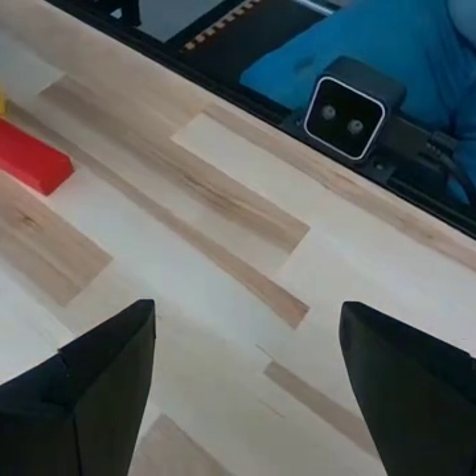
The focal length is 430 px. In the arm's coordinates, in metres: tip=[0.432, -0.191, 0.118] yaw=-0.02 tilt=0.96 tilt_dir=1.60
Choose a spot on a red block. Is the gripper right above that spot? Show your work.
Red block: pixel (17, 154)
Going straight down, the gripper lands at: (246, 417)
Offset right in the picture: about -0.130 m
Offset up in the picture: about 0.142 m
Picture right, in the arm's axes = (cos(yaw), sin(yaw)) = (cos(-0.02), sin(-0.02)) = (1.000, -0.020)
Picture up, in the arm's axes = (-sin(yaw), cos(yaw)) = (0.020, 1.000)
Move = offset right * picture right + offset up * picture up = -0.130 * (1.000, -0.020) + 0.142 * (0.020, 1.000) = (-0.127, 0.145) m
Target = tip + move = (0.432, -0.191) + (-0.127, 0.145) = (0.305, -0.046) m
Length of the move = sqrt((-0.127)^2 + 0.145^2) = 0.193 m
Lined up (within 0.02 m)? 0.193 >= 0.02, so no
